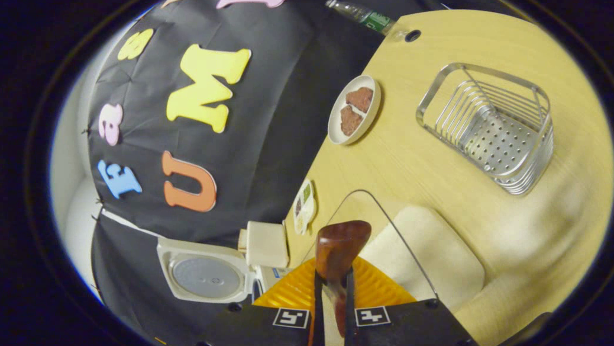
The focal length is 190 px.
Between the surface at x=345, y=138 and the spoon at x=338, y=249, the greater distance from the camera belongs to the surface at x=345, y=138.
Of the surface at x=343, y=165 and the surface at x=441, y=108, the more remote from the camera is the surface at x=343, y=165.
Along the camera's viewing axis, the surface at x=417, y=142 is 25.2 centimeters out.
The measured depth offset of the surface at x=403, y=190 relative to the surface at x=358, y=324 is 21.2 centimeters.
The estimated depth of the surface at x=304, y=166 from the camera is 75.6 centimeters.
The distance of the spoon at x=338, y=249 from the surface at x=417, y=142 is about 24.6 centimeters.
